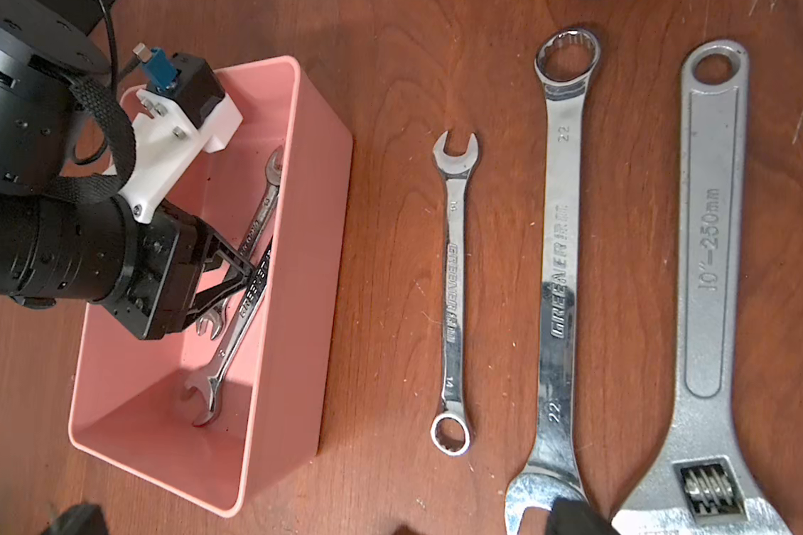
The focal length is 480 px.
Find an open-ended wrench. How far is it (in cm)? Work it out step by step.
Pixel: (548, 479)
Endpoints: (544, 508), (577, 27)
Apparent size = √((577 - 544)² + (508 - 27)²) = 482 px
Real size ≈ 24.1 cm
Depth = focal length · real size / apparent size = 480 · 24.1 / 482 = 24.0 cm
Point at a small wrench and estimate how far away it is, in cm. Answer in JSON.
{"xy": [454, 165], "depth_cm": 29.1}
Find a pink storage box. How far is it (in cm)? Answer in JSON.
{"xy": [132, 414], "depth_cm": 34.6}
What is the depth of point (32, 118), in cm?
18.5
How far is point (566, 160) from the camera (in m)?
0.258
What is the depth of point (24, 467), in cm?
49.2
